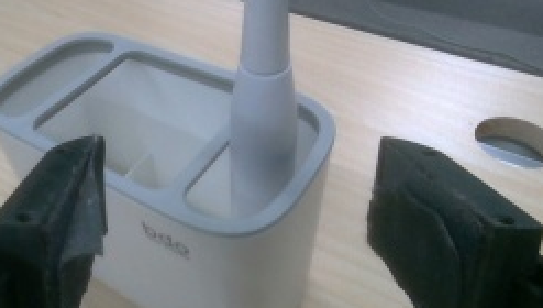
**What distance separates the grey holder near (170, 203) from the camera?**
Its depth is about 6.2 inches.

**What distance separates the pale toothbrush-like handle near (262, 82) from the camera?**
Its depth is about 5.9 inches.

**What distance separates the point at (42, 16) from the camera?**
Its depth is about 18.2 inches.

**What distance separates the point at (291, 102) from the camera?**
Its depth is about 6.2 inches.

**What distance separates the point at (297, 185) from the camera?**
Its depth is about 6.6 inches.

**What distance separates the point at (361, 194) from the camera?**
Its depth is about 12.3 inches.

